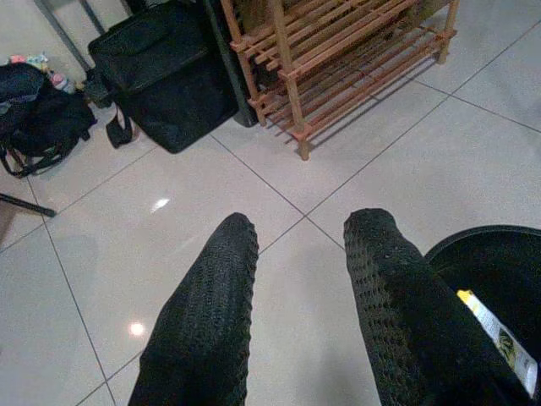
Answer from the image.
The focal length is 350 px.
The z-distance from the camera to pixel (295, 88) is 73.1 centimeters.
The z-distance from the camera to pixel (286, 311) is 68.4 centimeters.
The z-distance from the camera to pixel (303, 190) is 84.9 centimeters.
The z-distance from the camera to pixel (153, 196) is 94.3 centimeters.
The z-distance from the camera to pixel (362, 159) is 86.6 centimeters.
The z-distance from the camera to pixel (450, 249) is 43.6 centimeters.
